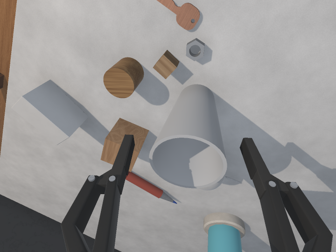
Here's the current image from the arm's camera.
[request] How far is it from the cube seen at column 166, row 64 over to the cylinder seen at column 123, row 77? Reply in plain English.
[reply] A straight line from the cube seen at column 166, row 64 to the cylinder seen at column 123, row 77 would be 5.0 cm long.
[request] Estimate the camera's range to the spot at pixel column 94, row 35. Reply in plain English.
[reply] In this image, the depth of the spot at pixel column 94, row 35 is roughly 22.4 cm.
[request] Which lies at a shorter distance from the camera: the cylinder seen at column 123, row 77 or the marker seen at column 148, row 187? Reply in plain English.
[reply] Of the cylinder seen at column 123, row 77 and the marker seen at column 148, row 187, the camera is closer to the cylinder.
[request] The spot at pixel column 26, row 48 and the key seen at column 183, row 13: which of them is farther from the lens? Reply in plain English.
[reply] Between the spot at pixel column 26, row 48 and the key seen at column 183, row 13, the more distant from the lens is the spot at pixel column 26, row 48.
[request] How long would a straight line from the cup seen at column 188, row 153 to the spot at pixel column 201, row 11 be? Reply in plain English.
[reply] The straight-line distance between the cup seen at column 188, row 153 and the spot at pixel column 201, row 11 is 14.9 cm.
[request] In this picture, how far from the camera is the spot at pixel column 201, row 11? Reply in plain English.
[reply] The estimated depth of the spot at pixel column 201, row 11 from the camera is 18.8 cm.
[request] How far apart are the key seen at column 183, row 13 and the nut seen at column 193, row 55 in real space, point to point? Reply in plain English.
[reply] The nut seen at column 193, row 55 lies at a distance from the key seen at column 183, row 13 of about 4.3 cm.
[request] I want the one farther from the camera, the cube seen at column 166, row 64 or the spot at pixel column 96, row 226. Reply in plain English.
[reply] Of the pair the cube seen at column 166, row 64 and the spot at pixel column 96, row 226, the one farther out is the spot at pixel column 96, row 226.
